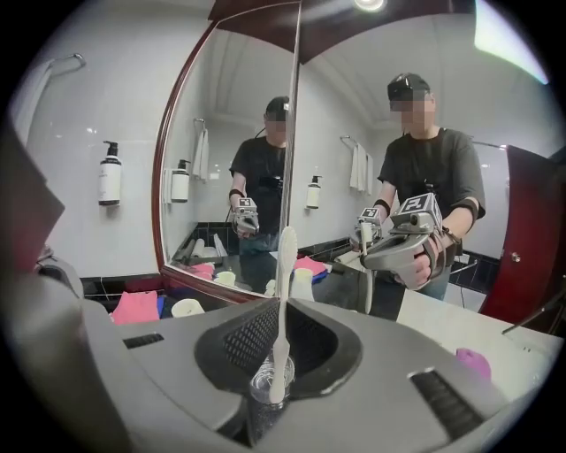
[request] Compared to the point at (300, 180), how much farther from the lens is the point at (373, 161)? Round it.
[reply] Approximately 21 inches
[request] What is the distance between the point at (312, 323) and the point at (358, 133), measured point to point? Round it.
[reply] Approximately 55 inches
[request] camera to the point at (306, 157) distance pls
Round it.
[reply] Approximately 25 inches
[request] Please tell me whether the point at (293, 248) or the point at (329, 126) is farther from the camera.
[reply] The point at (329, 126)
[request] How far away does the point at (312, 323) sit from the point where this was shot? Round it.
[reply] Approximately 3 inches
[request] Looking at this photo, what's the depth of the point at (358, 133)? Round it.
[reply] Approximately 37 inches
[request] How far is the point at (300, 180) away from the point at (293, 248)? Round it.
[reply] Approximately 23 inches
